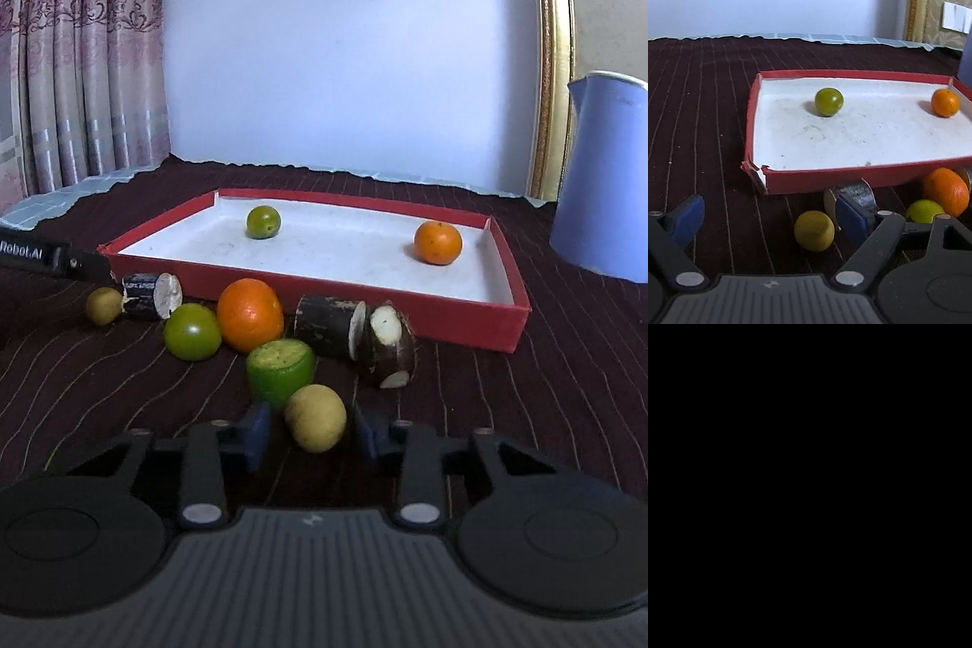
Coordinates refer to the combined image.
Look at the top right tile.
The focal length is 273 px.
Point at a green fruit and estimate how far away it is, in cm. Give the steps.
Position in the image: (829, 102)
Opposite edges: (828, 87), (828, 117)
Apparent size = 117 - 87 = 30 px
Actual size: about 3.5 cm
Distance from the camera = focal length * actual size / apparent size = 273 * 3.5 / 30 = 31.9 cm
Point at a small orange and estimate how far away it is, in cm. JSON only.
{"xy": [944, 103], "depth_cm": 30.7}
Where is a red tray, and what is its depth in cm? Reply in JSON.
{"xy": [882, 179], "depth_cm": 21.1}
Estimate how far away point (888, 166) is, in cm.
20.1
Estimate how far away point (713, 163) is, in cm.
25.6
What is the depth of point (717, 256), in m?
0.168
